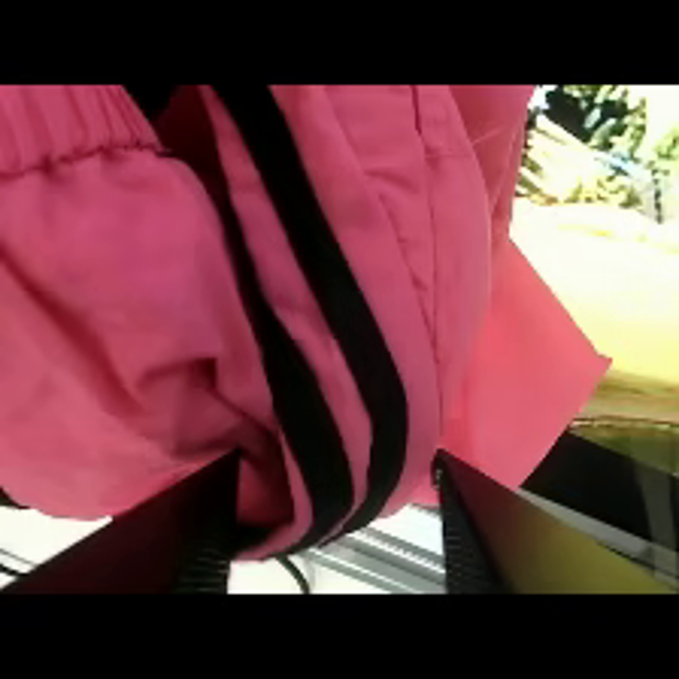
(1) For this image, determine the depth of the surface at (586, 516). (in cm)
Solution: ~30.1 cm
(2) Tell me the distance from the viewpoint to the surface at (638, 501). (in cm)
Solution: ~28.8 cm
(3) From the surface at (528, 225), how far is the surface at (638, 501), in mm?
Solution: ~138 mm
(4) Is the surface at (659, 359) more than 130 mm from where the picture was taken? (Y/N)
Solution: Y
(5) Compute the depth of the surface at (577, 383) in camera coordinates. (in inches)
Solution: ~8.9 in
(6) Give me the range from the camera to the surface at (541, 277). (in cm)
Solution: ~21.2 cm
